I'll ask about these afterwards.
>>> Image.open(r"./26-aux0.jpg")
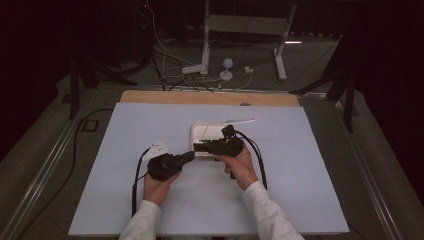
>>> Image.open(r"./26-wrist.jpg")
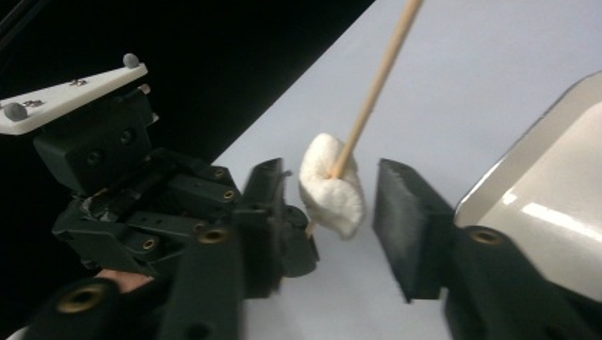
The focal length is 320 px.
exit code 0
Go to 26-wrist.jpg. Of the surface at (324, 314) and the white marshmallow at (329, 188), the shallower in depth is the white marshmallow at (329, 188).
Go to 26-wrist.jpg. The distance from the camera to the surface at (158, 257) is 13.6 centimetres.
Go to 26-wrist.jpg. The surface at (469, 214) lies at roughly 18.8 centimetres from the camera.
